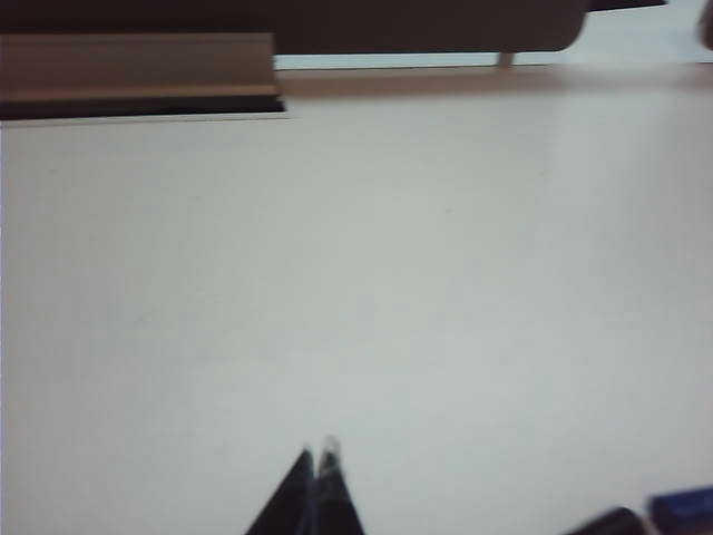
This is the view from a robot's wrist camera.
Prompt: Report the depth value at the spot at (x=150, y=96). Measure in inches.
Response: Approximately 21 inches

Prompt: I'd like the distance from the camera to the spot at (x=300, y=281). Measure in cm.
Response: Approximately 32 centimeters

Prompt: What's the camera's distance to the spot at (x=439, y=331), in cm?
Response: Approximately 29 centimeters

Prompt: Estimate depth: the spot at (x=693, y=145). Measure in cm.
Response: Approximately 51 centimeters

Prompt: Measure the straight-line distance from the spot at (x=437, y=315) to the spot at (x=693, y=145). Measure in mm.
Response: Approximately 393 millimeters

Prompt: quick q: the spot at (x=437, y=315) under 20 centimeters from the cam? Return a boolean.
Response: False

